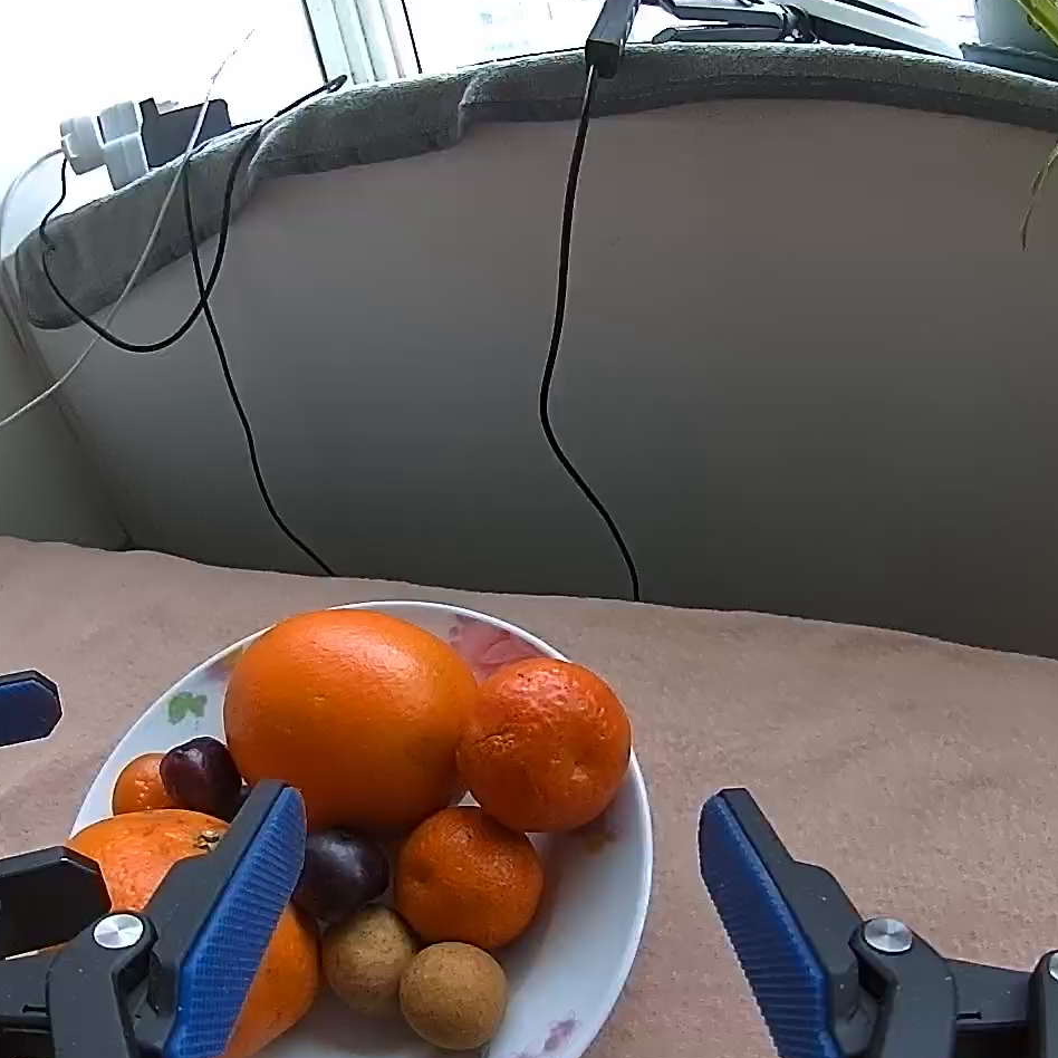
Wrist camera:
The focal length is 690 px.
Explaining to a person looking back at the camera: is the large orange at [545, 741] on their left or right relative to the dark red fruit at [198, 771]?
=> Left
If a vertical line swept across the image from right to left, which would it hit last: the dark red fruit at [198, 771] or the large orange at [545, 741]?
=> The dark red fruit
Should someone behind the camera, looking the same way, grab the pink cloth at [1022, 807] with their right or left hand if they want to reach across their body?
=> Left
